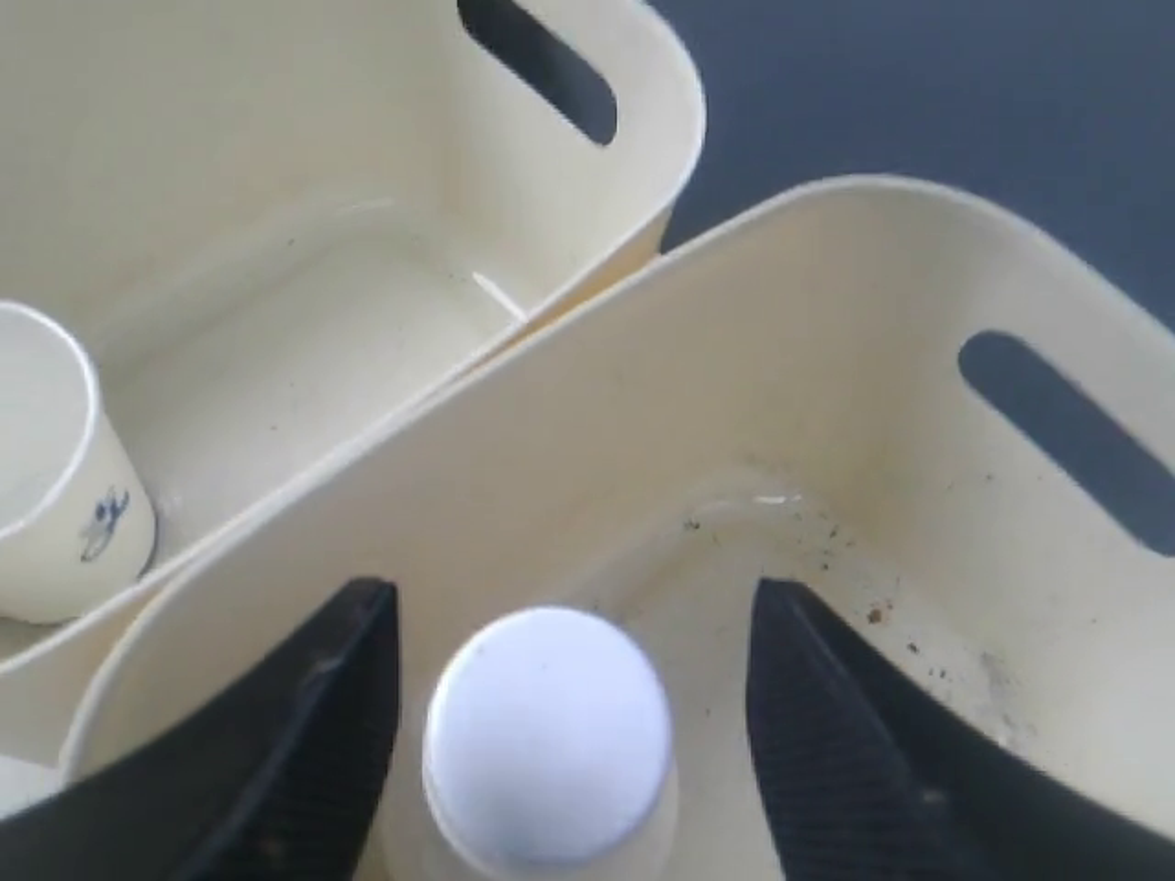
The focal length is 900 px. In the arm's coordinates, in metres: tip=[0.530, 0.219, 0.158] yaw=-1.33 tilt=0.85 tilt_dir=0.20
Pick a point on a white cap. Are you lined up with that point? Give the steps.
White cap: at (546, 735)
Where the gripper would land if lowered vertically: (568, 689)
Gap right in the picture ≈ -0.003 m
Gap up in the picture ≈ -0.008 m
Picture right, in the arm's axes = (cos(yaw), sin(yaw)) = (cos(-1.33), sin(-1.33)) = (0.238, -0.971)
Picture up, in the arm's axes = (-sin(yaw), cos(yaw)) = (0.971, 0.238)
Move = gap right × picture right + gap up × picture up = -0.003 × (0.238, -0.971) + (-0.008) × (0.971, 0.238) = (-0.008, 0.001) m
Goal = tip + move = (0.530, 0.219) + (-0.008, 0.001) = (0.522, 0.220) m
Distance to move = √((-0.008)² + 0.001²) = 0.008 m
Lined up (within 0.02 m)? 0.008 < 0.02, so yes
